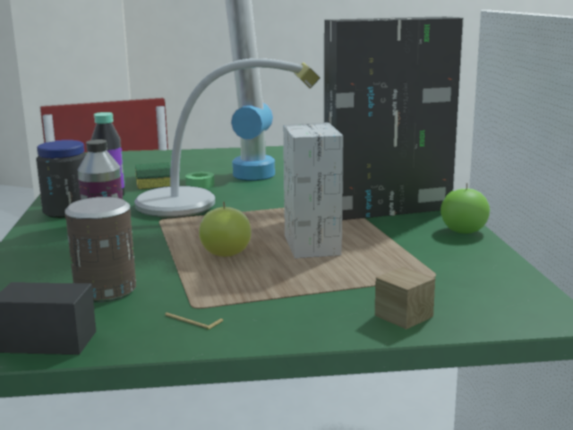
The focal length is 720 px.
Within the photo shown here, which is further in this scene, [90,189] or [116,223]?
[90,189]

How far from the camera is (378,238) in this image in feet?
3.429

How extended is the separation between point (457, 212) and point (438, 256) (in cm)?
9.2

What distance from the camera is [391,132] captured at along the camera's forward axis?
3.632 ft

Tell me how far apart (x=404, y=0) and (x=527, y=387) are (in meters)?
2.371

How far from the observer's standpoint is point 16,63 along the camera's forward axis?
4412mm

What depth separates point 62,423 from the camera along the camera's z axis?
83.33 inches

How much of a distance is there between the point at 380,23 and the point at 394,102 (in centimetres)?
12.0

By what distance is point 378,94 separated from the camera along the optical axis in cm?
108.3

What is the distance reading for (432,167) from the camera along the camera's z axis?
1.144m

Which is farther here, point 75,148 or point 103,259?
point 75,148

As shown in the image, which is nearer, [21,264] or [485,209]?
[21,264]

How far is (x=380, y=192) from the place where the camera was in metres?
1.132

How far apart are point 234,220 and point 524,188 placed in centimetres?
74.9

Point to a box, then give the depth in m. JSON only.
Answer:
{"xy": [394, 110], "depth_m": 1.098}

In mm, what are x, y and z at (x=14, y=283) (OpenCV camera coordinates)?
(-287, 72, 761)

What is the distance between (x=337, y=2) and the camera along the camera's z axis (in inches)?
139.40

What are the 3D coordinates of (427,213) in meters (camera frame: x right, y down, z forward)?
(0.228, -0.002, 1.163)
